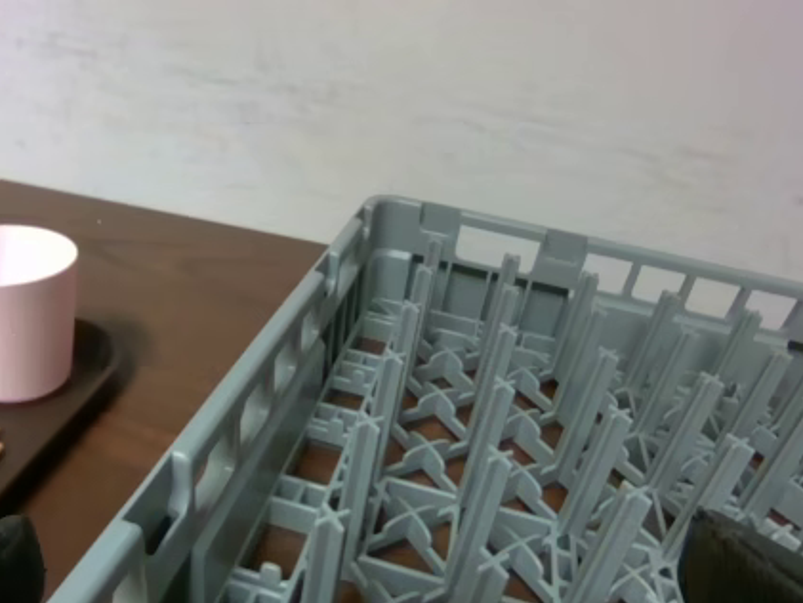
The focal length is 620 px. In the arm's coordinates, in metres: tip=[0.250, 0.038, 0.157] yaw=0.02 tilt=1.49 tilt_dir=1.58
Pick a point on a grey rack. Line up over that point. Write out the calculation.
Grey rack: at (475, 422)
Spot straight below the gripper: below the image
Error right in the image ≈ 0.081 m
Error up in the image ≈ 0.231 m
Image right, in the arm's axes = (cos(yaw), sin(yaw)) = (cos(0.02), sin(0.02)) = (1.000, 0.020)
Image up, in the arm's axes = (-sin(yaw), cos(yaw)) = (-0.020, 1.000)
Move = error right · image right + error up · image up = 0.081 · (1.000, 0.020) + 0.231 · (-0.020, 1.000) = (0.076, 0.233) m
New position = tip + move = (0.250, 0.038) + (0.076, 0.233) = (0.326, 0.271) m
Length of the move = √(0.076² + 0.233²) = 0.245 m
Lined up before moving (within 0.02 m)? 0.245 ≥ 0.02, so no
